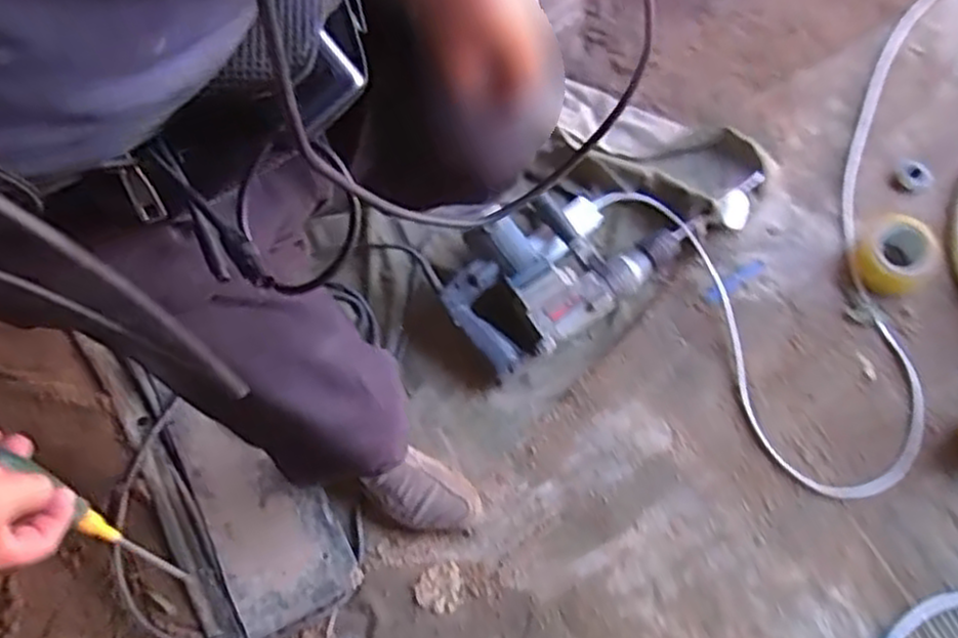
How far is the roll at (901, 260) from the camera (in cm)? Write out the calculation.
Opposite edges: (852, 255), (940, 255)
True size ≈ 14.0 cm
Size in pixels = 940 − 852 = 88 px
Focal length ≈ 760 px
Depth = focal length × true size / size in pixels = 760 × 14.0 / 88 = 120.9 cm
